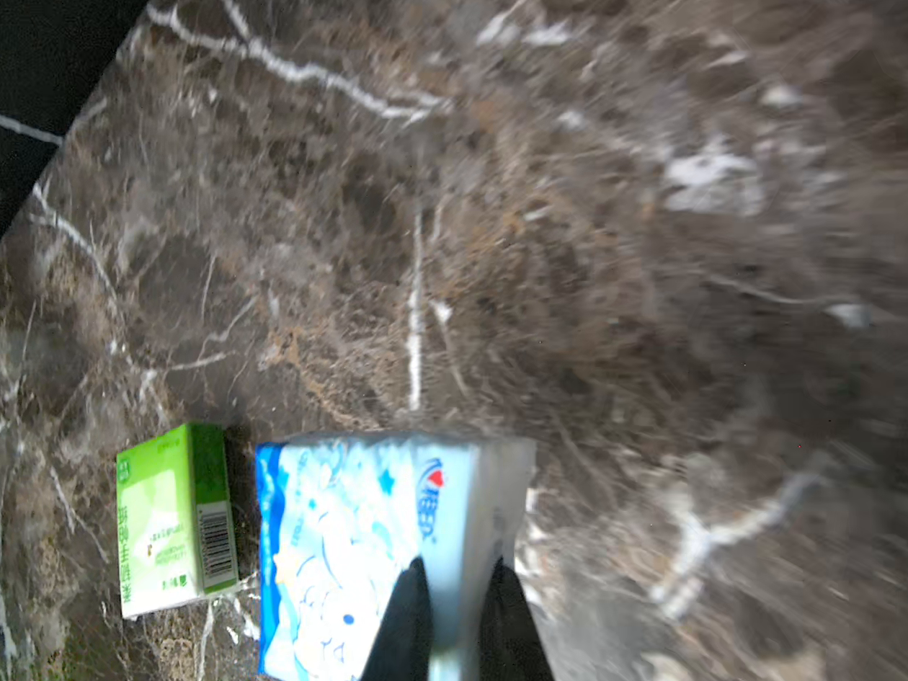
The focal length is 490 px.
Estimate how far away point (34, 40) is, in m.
0.366
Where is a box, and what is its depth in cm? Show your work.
Location: (176, 536)
Endpoints: (117, 525), (230, 513)
Size in pixels = sqrt((230 - 117)**2 + (525 - 513)**2) = 114 px
Actual size ~ 5.5 cm
Distance = focal length * actual size / size in pixels = 490 * 5.5 / 114 = 23.6 cm
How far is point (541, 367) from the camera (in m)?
0.191
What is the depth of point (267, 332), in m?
0.255
